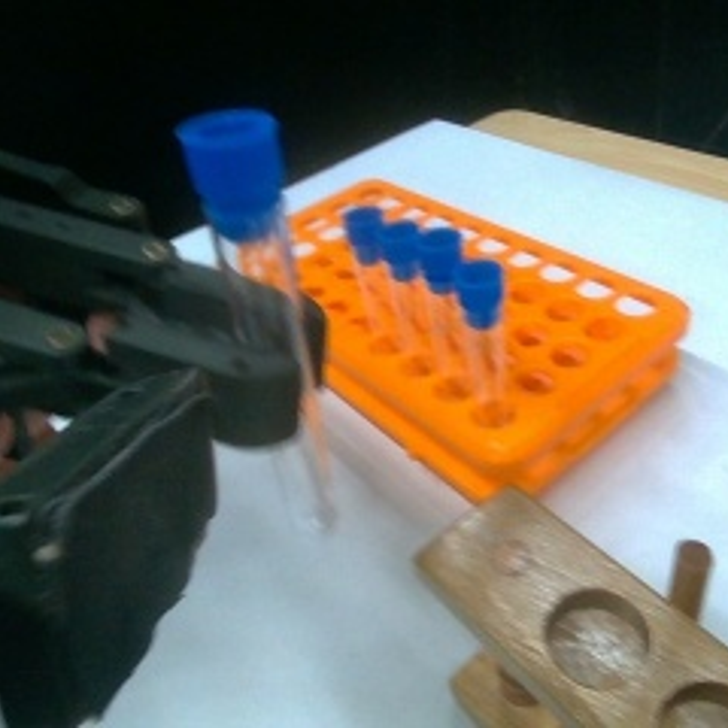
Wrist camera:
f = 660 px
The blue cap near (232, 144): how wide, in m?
That'd be about 0.015 m.
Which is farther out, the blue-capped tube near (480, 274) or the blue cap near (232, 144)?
The blue-capped tube sits farther back.
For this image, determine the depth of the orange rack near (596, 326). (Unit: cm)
About 28.9 cm from the camera.
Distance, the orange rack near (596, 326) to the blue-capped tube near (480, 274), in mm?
Just about 97 mm.
